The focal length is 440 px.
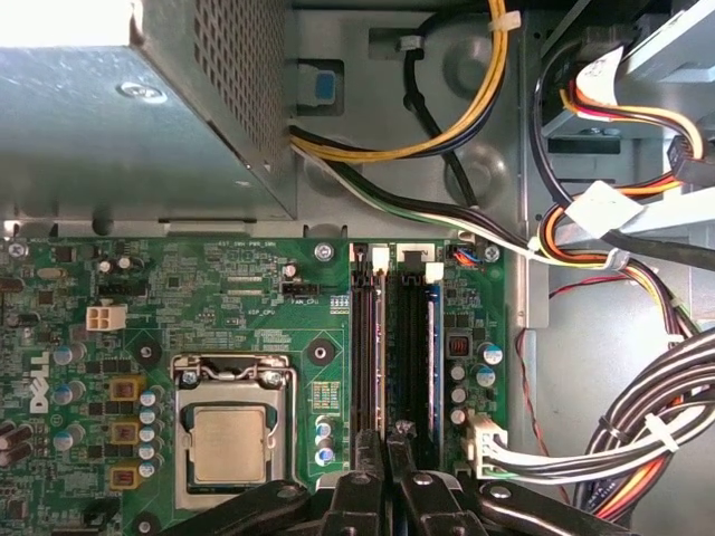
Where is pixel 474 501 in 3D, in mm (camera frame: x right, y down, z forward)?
(26, 50, 97)

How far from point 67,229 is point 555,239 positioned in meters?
0.21

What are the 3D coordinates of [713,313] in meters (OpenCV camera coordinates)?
(0.120, 0.013, 0.146)

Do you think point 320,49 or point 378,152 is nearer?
point 378,152

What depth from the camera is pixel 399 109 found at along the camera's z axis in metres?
0.21

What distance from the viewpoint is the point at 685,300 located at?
16.1 centimetres

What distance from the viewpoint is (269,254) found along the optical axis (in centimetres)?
19.3

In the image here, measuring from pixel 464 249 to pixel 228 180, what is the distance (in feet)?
0.35

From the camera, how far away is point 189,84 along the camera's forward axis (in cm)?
6.8

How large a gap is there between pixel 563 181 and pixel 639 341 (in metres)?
0.09

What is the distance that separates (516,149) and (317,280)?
0.364 feet

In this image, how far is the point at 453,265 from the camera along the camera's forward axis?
0.638ft

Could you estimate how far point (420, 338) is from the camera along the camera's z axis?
18.2 centimetres

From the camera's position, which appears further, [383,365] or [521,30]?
[521,30]

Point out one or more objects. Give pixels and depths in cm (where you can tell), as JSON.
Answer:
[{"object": "green board", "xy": [225, 290], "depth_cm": 19.2}, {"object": "bundled cables", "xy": [626, 414]}, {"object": "metal-capped processor", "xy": [229, 443], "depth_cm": 18.5}]

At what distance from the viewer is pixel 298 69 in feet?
0.67

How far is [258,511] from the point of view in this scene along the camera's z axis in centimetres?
9.0

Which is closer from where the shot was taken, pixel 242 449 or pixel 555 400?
pixel 242 449
